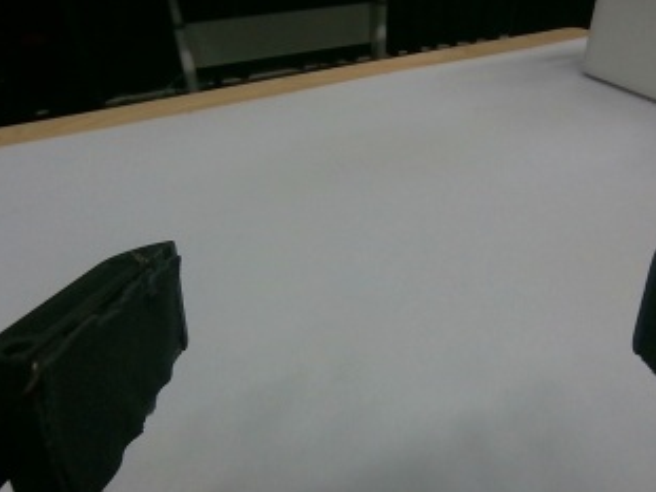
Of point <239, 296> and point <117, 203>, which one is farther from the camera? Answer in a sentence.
Checking point <117, 203> against point <239, 296>, the farther from the camera turns out to be point <117, 203>.

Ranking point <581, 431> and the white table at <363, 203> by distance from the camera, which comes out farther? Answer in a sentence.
Between point <581, 431> and the white table at <363, 203>, the one lying at greater depth is the white table at <363, 203>.

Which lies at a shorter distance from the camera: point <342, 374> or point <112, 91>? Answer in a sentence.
Out of point <342, 374> and point <112, 91>, closest to the camera is point <342, 374>.

